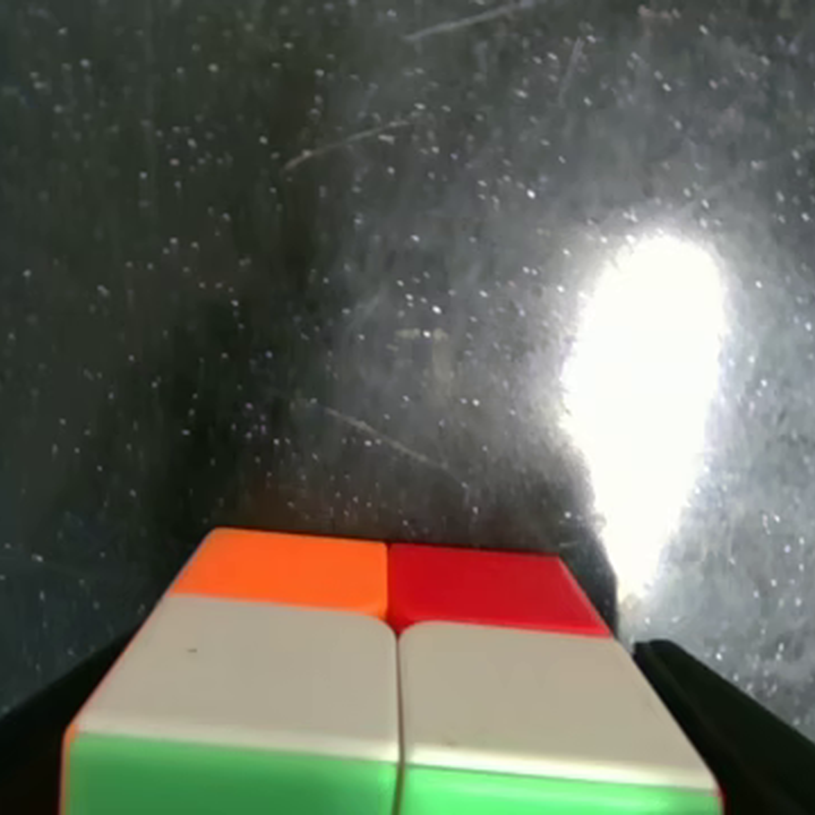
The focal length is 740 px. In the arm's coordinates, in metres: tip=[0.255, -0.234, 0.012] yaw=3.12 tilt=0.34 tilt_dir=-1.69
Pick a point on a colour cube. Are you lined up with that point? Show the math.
Colour cube: at (356, 678)
Going straight down, the gripper lands at: (410, 603)
Gap right in the picture ≈ -0.007 m
Gap up in the picture ≈ 0.009 m (measured in the arm's xy plane; from this camera angle, the point appears below the landing spot)
Picture right, in the arm's axes = (cos(yaw), sin(yaw)) = (cos(3.12), sin(3.12)) = (-1.000, 0.022)
Picture up, in the arm's axes = (-sin(yaw), cos(yaw)) = (-0.022, -1.000)
Move = gap right · picture right + gap up · picture up = -0.007 · (-1.000, 0.022) + 0.009 · (-0.022, -1.000) = (0.007, -0.009) m
New position = tip + move = (0.255, -0.234) + (0.007, -0.009) = (0.262, -0.243) m
Distance to move = √(0.007² + (-0.009)²) = 0.011 m
Lined up (within 0.02 m)? 0.011 < 0.02, so yes
